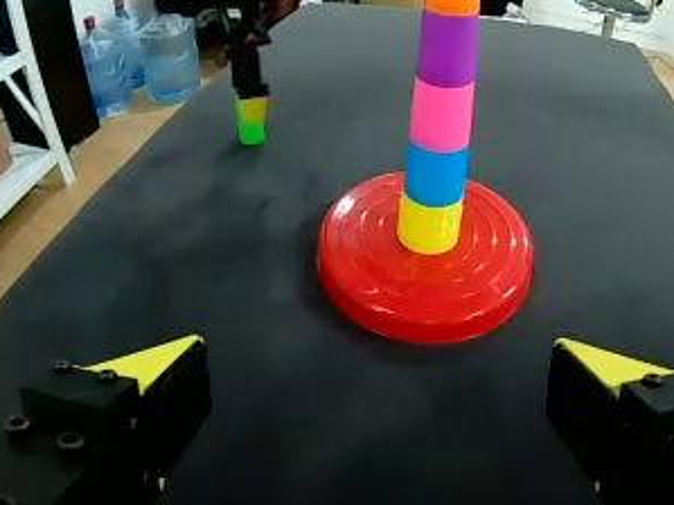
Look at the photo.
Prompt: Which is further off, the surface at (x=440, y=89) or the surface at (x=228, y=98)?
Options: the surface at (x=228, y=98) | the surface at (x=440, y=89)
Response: the surface at (x=228, y=98)

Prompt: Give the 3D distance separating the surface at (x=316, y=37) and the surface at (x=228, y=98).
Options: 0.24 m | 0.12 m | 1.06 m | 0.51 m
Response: 0.24 m

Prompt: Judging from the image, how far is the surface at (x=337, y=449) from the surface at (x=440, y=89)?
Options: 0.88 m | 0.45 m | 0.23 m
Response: 0.23 m

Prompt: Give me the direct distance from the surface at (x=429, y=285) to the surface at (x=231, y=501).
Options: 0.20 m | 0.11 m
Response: 0.20 m

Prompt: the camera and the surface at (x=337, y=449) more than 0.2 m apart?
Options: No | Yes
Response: Yes

